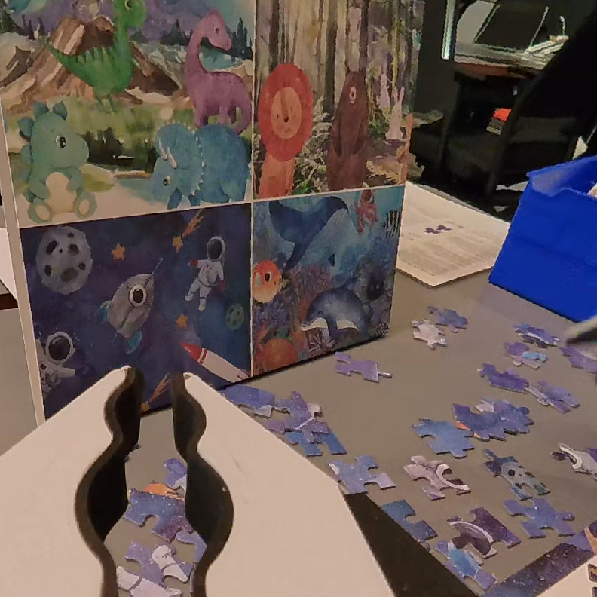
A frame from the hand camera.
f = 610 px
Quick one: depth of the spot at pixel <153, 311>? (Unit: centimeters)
Roughly 33.5 cm.
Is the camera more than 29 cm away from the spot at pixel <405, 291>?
yes
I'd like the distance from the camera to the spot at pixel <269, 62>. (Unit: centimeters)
The spot at pixel <269, 62> sits about 37.8 cm away.
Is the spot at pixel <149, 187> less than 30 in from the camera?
yes
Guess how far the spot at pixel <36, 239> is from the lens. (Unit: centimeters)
About 27.8 cm.
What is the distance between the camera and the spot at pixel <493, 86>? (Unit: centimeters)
The spot at pixel <493, 86> sits about 281.1 cm away.
